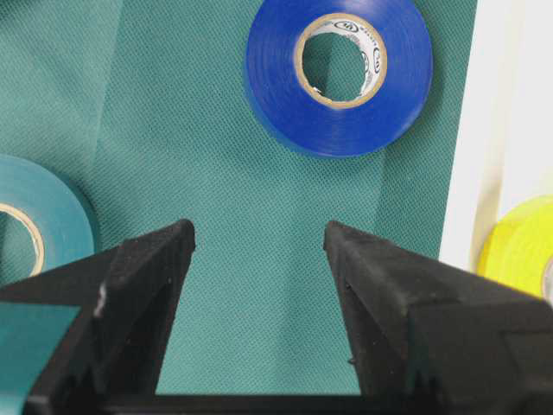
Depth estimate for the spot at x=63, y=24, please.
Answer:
22.0 centimeters
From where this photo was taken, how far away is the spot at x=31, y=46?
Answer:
21.8 centimeters
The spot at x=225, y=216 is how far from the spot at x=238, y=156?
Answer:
2.5 centimeters
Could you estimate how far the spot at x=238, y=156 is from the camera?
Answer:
23.1 centimeters
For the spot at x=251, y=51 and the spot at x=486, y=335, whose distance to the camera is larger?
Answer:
The spot at x=251, y=51
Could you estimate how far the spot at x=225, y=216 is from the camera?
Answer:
23.1 centimeters
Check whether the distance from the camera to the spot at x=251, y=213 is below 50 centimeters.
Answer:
Yes
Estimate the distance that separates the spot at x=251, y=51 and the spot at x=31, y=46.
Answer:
8.6 centimeters
